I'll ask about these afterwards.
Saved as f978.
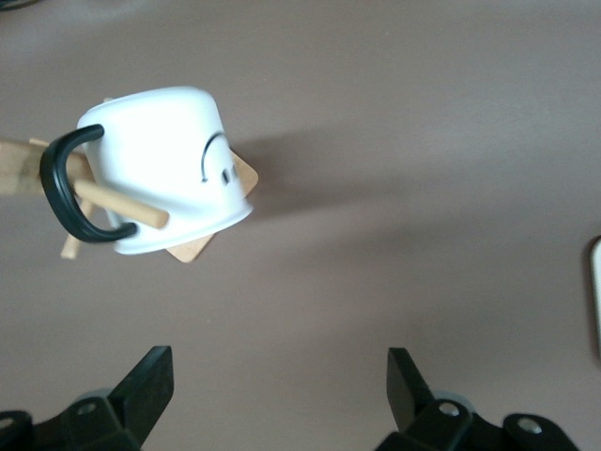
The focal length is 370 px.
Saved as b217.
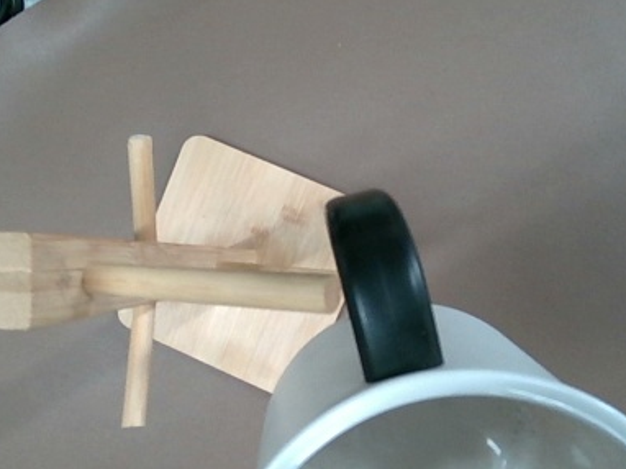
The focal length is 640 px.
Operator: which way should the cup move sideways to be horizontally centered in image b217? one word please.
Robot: left
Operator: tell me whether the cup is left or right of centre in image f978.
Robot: left
